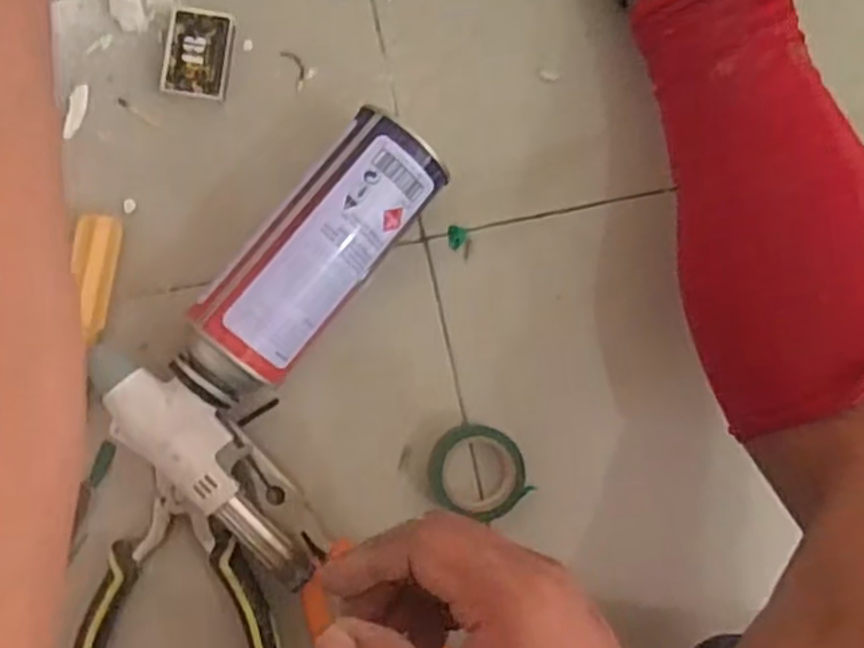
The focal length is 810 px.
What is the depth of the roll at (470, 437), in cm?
48.5
